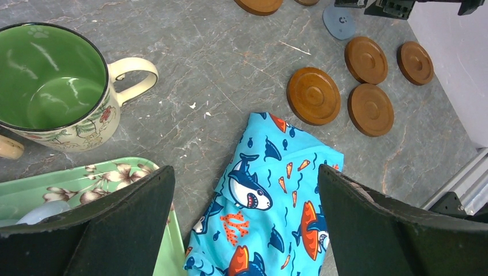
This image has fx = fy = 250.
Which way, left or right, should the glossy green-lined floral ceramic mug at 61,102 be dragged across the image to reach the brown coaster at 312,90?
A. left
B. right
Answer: B. right
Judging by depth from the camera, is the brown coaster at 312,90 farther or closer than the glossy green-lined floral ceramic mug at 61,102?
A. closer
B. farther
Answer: B. farther
